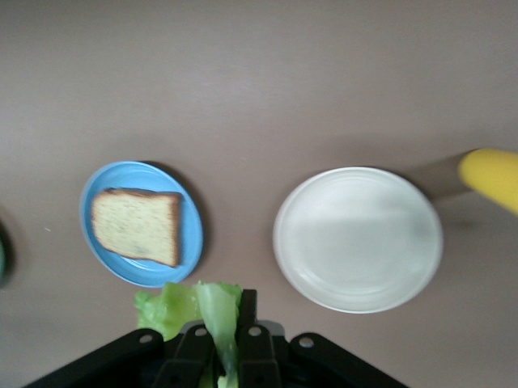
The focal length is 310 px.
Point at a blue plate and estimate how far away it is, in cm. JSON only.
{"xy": [121, 174], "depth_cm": 45.3}
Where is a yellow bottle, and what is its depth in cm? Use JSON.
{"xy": [488, 170], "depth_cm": 28.2}
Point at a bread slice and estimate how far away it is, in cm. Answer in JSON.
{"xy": [135, 222], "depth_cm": 45.1}
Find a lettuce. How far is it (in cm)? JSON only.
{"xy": [211, 302], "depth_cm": 13.4}
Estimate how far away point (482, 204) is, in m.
0.368
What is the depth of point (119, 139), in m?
0.457
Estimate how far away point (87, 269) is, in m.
0.537
